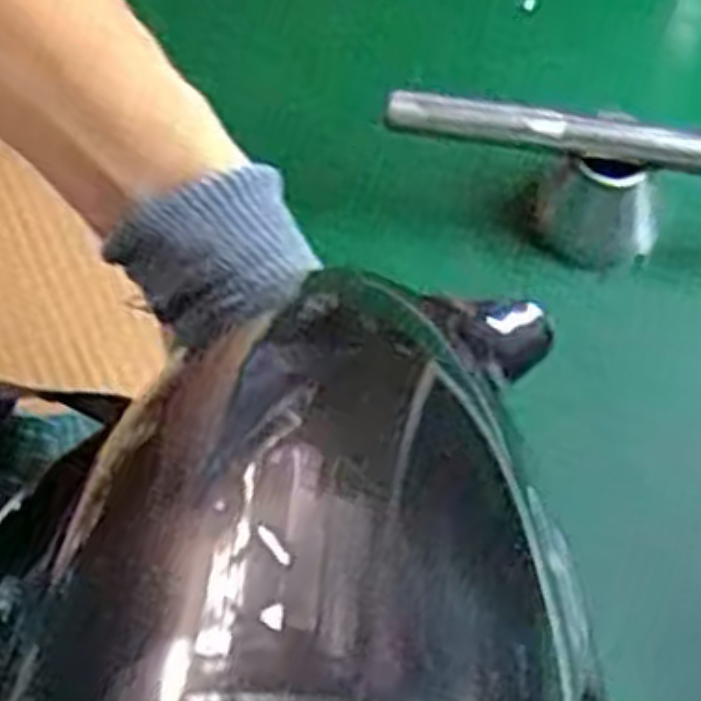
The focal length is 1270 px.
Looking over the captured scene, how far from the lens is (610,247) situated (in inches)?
23.08

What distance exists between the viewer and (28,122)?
409 millimetres

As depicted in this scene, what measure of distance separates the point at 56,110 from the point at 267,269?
88mm

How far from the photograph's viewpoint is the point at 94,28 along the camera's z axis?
1.299 ft

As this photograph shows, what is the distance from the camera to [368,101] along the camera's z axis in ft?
2.59

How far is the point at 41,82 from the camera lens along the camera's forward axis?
399mm

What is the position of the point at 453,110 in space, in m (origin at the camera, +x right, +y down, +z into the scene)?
(0.045, -0.103, 0.546)

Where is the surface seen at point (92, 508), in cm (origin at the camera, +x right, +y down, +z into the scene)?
(-7.6, 4.7, 37.4)

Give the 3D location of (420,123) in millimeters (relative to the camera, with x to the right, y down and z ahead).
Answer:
(31, -99, 556)

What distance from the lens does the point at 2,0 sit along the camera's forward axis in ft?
1.29

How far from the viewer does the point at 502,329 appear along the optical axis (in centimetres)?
36.0

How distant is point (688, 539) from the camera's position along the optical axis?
53.7 centimetres

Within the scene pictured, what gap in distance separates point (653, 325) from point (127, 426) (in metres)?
0.30

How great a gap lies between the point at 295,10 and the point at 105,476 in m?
0.50

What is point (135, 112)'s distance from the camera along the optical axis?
39.6 centimetres
